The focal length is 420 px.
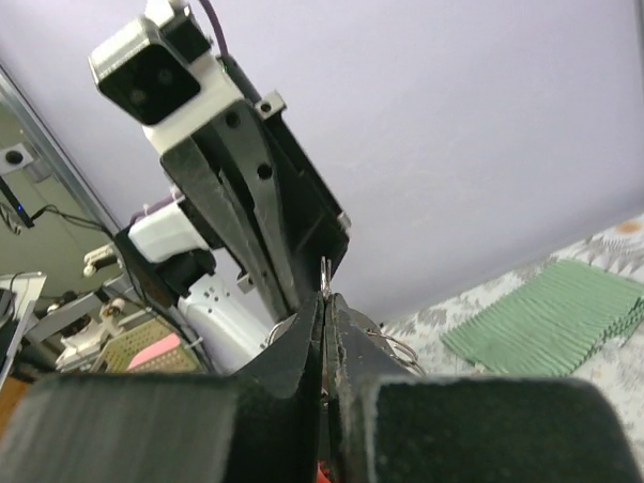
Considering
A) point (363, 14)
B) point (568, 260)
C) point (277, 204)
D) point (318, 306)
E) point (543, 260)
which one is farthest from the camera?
point (543, 260)

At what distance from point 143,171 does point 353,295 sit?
475mm

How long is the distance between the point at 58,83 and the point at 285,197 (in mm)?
658

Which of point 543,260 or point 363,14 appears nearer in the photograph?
point 363,14

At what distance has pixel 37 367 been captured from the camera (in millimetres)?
1509

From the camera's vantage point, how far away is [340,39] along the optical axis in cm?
69.7

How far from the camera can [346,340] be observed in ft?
0.322

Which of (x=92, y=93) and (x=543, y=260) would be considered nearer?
(x=92, y=93)

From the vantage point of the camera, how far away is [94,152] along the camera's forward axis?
73.6 centimetres

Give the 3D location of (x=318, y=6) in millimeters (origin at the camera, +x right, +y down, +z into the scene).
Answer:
(-6, -378, 676)

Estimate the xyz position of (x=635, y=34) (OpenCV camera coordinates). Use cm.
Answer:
(55.2, -36.4, 72.7)

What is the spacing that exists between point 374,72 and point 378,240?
31.7 cm

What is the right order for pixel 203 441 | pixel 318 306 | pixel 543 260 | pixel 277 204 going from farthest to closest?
pixel 543 260
pixel 277 204
pixel 318 306
pixel 203 441

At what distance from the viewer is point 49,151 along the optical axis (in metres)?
0.713

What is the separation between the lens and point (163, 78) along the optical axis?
208 mm

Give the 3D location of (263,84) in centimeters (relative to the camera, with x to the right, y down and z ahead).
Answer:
(-9.9, -26.6, 71.6)

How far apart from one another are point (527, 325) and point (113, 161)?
75.6cm

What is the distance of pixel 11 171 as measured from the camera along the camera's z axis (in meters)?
0.682

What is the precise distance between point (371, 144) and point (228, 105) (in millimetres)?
581

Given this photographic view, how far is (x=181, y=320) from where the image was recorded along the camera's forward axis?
85.6 cm

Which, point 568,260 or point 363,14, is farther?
point 568,260

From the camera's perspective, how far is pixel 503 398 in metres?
0.033

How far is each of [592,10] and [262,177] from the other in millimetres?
785
